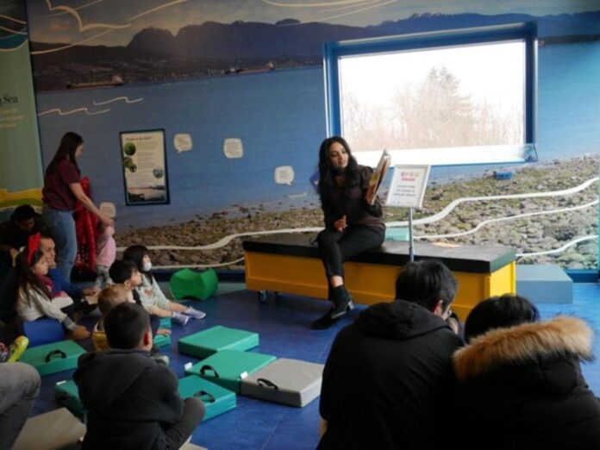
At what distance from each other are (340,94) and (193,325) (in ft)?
8.99

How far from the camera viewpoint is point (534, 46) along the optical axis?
513 cm

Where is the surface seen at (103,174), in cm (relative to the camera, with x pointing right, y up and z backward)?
(-220, 56, -655)

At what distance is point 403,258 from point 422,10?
2446 millimetres

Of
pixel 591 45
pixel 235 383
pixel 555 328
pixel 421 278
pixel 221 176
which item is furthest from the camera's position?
pixel 221 176

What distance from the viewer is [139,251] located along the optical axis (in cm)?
443

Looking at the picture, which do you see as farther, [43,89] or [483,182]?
[43,89]

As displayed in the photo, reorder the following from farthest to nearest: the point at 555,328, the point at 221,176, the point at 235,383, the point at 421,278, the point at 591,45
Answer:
1. the point at 221,176
2. the point at 591,45
3. the point at 235,383
4. the point at 421,278
5. the point at 555,328

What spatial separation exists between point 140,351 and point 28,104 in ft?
17.7

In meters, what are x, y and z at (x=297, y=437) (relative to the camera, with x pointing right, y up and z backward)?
(-0.01, -1.01, -2.77)

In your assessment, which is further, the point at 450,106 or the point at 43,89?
the point at 43,89

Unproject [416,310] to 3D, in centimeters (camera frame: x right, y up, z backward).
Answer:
(37, -27, -184)

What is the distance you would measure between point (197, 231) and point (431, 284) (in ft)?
14.3

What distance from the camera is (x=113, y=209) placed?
6559 mm

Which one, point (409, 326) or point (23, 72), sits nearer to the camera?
point (409, 326)

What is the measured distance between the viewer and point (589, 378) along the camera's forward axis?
3.19 meters

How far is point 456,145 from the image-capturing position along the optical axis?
557 cm

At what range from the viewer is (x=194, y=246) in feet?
20.8

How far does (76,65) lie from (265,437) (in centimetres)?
513

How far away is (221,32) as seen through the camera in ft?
19.4

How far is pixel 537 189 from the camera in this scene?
5.25m

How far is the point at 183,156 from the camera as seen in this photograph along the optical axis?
246 inches

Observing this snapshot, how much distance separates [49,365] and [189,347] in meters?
0.87
